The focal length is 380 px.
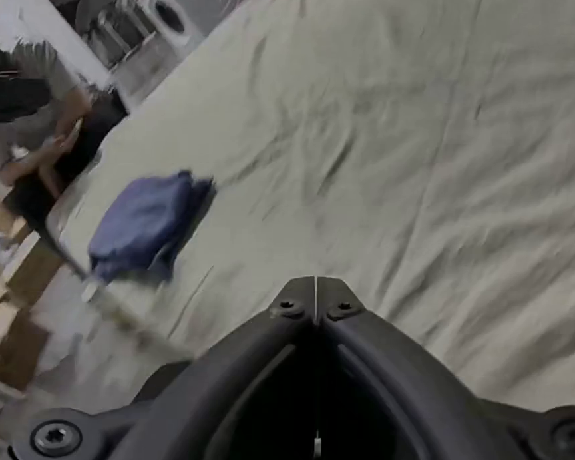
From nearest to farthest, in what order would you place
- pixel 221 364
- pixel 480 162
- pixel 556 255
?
pixel 221 364 → pixel 556 255 → pixel 480 162

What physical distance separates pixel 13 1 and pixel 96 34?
1.67 m

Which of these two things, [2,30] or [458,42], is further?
[2,30]

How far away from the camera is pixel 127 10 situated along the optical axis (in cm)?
505.4

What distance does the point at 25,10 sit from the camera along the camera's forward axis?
4.55 metres

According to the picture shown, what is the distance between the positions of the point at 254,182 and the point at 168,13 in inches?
107.19

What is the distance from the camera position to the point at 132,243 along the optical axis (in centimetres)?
49.8

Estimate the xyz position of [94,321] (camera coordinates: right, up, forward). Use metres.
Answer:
(-0.783, -0.415, 1.437)

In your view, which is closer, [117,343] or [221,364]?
[221,364]

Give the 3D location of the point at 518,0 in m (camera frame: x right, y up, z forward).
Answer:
(0.307, 0.283, 0.366)

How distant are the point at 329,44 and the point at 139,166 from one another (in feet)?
1.59

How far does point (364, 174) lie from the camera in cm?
38.3

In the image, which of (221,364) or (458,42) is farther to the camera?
(458,42)

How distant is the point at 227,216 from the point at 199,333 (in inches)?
6.22

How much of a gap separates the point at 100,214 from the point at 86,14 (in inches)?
257.34

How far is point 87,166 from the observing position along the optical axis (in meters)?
1.06

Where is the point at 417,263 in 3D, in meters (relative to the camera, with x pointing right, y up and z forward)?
(0.103, -0.031, 0.295)

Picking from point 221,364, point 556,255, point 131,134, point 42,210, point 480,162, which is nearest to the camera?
point 221,364

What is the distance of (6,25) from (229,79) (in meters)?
6.43

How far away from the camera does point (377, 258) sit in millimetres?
322

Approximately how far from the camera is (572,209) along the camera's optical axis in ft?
0.76

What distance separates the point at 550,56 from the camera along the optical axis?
0.30 m

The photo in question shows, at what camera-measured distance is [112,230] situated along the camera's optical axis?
1.819 ft
